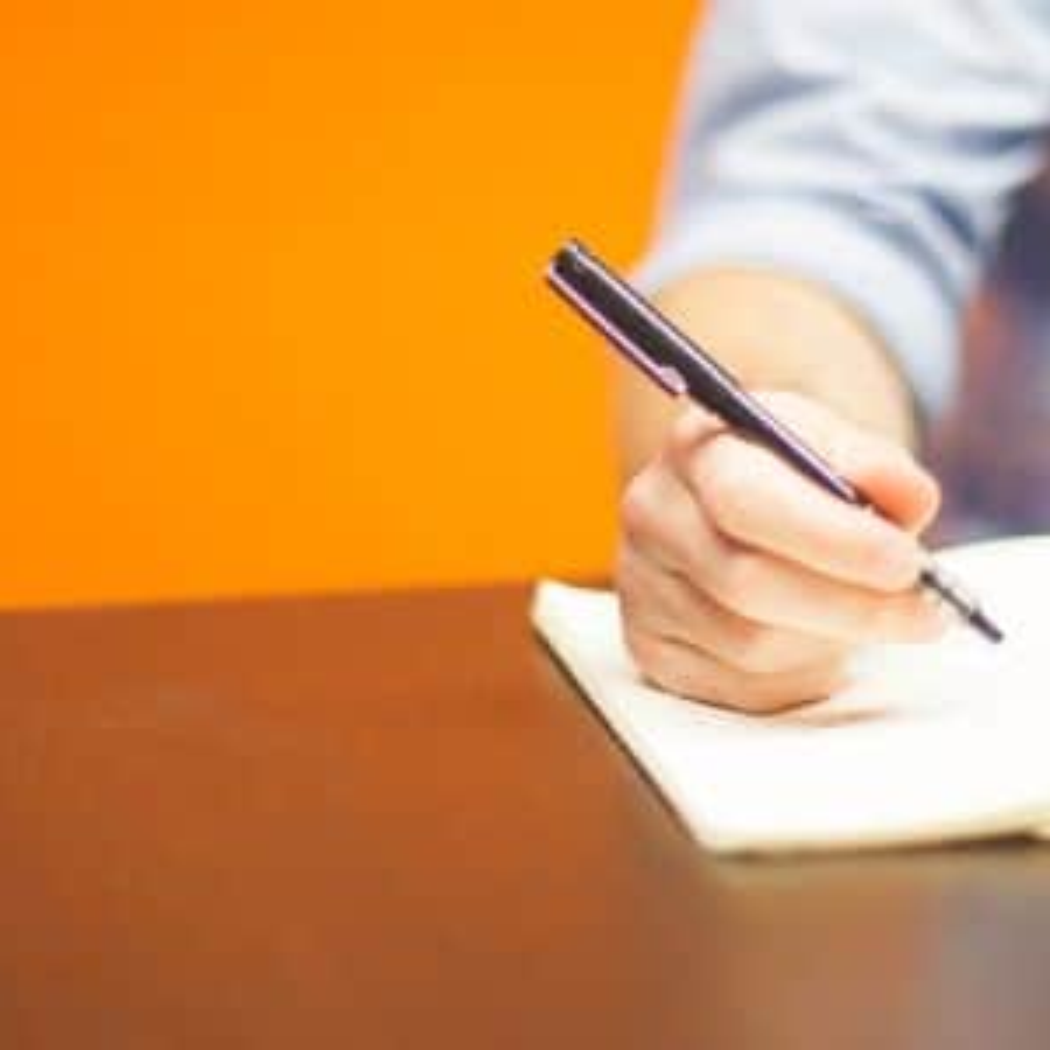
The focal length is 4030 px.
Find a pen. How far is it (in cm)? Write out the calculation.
Location: (715, 390)
Endpoints: (551, 257), (1002, 635)
Size in pixels = √((1002 − 551)² + (635 − 257)²) = 588 px
Actual size ≈ 14.0 cm
Distance = focal length × actual size / size in pixels = 4030 × 14.0 / 588 = 96.0 cm
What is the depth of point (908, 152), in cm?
138.0
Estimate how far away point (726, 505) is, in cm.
92.9
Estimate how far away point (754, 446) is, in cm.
94.2
